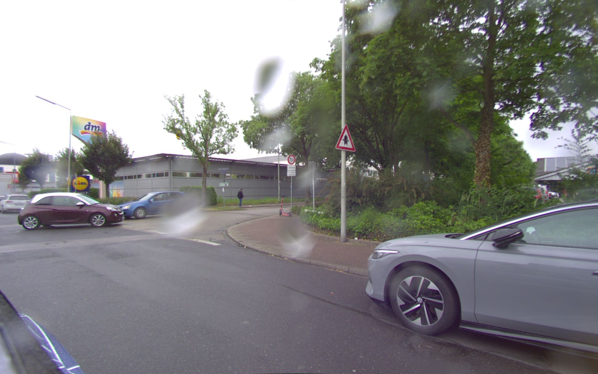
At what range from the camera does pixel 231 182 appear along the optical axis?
37.2m

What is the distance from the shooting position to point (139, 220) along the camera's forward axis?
1668 cm

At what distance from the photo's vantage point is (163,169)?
32.1 meters

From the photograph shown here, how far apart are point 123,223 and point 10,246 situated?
6180mm

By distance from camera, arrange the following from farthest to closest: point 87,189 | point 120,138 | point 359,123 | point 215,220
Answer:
point 87,189 → point 120,138 → point 215,220 → point 359,123

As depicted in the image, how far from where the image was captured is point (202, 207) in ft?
80.8

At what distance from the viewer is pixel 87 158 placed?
26520mm

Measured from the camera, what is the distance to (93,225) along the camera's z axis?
42.8 ft

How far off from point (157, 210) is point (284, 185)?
90.5 feet

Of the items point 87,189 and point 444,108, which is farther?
point 87,189

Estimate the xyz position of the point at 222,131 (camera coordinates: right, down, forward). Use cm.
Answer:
(-617, -453, 2687)

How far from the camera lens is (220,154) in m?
27.0

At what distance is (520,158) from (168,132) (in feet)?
71.1

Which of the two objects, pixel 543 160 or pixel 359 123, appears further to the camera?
pixel 543 160

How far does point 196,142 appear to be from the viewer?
2573cm

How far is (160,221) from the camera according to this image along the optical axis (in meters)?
15.9

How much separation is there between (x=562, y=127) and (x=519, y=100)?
2.53m

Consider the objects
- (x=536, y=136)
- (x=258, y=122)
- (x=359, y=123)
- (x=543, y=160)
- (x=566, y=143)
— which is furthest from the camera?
(x=543, y=160)

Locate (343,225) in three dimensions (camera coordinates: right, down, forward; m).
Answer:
(1.48, 1.16, 9.36)

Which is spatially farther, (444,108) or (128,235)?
(128,235)

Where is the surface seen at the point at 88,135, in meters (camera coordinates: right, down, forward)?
(-19.70, -4.69, 29.72)

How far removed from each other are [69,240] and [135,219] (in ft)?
22.2

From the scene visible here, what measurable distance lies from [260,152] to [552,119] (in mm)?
14170
